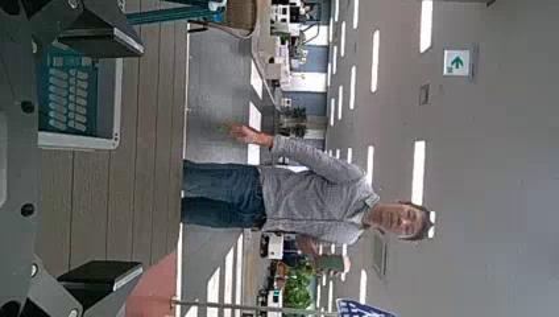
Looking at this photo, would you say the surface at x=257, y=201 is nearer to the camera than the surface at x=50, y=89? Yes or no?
no
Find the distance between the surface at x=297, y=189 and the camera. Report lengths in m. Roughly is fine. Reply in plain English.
Estimated at 1.4 m.
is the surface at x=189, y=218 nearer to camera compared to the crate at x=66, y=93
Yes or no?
no
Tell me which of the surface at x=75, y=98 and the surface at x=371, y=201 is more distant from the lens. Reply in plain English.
The surface at x=371, y=201 is farther.
